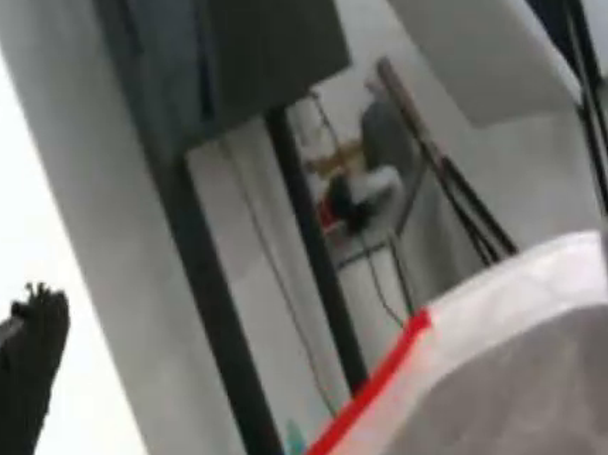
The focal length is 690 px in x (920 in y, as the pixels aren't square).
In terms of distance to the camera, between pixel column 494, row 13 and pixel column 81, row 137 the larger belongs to pixel column 494, row 13.
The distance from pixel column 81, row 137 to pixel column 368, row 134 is 182.7 centimetres.
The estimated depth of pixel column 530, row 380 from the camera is 35.5 centimetres.
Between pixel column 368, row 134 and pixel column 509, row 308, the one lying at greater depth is pixel column 368, row 134.
